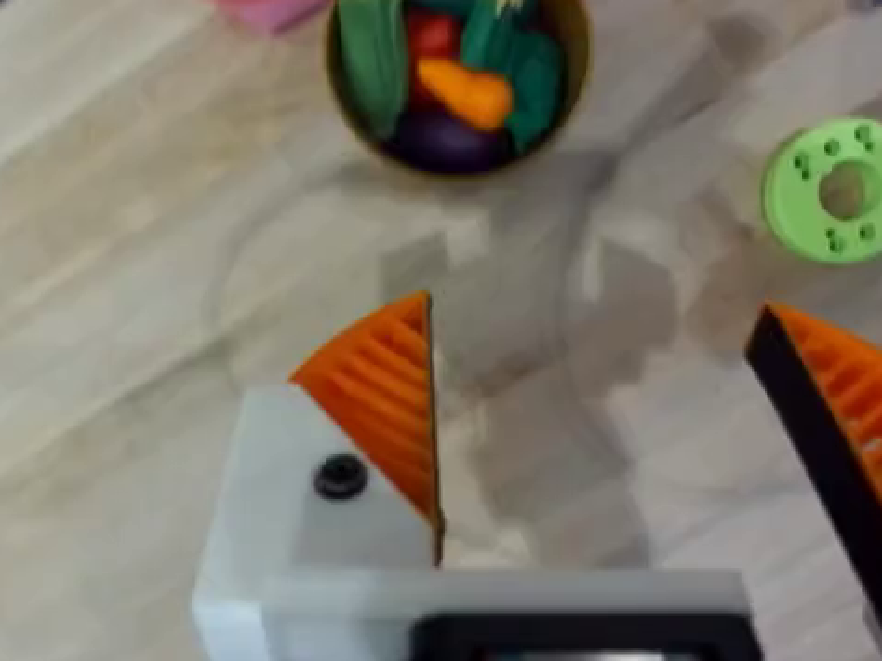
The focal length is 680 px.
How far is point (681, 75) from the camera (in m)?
0.457
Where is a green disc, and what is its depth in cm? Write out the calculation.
Position in the image: (853, 148)
Opposite edges: (842, 120), (842, 263)
Size in pixels = 263 - 120 = 143 px
True size ≈ 8.8 cm
Distance = focal length * true size / size in pixels = 680 * 8.8 / 143 = 41.8 cm
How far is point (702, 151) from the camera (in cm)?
45.5
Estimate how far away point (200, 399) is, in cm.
48.0
